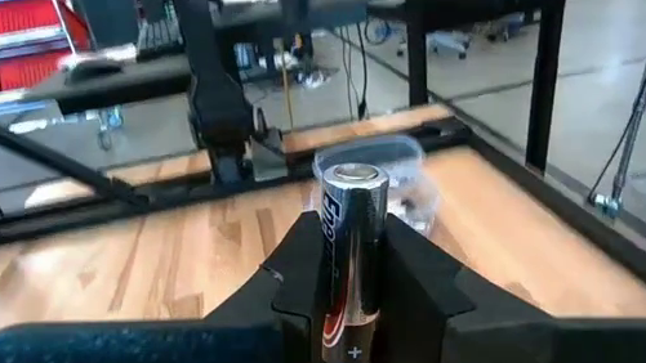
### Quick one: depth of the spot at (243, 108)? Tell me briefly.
Roughly 0.59 m from the viewpoint.

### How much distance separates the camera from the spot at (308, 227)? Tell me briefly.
0.09 m.

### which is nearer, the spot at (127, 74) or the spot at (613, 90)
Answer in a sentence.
The nearer one is the spot at (127, 74).

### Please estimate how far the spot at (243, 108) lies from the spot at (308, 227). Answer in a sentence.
It comes to 0.52 m.

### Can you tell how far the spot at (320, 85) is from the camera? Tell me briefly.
Depth: 3.54 m.

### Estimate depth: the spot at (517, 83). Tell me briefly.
Approximately 2.99 m.

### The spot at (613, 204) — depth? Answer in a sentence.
The depth is 1.47 m.

